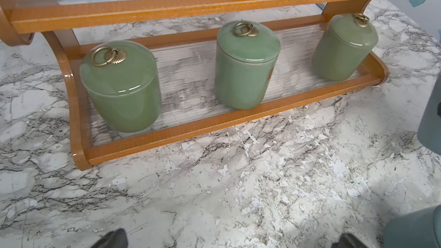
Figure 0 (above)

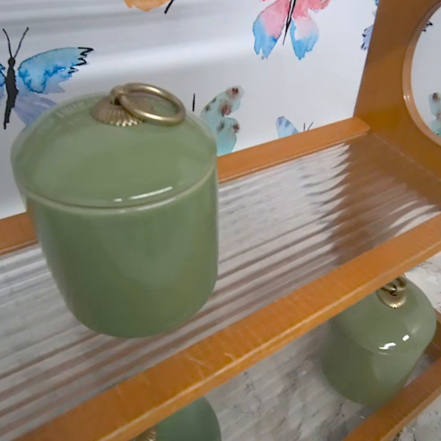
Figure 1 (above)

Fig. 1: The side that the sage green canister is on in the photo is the left.
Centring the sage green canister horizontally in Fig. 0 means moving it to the left.
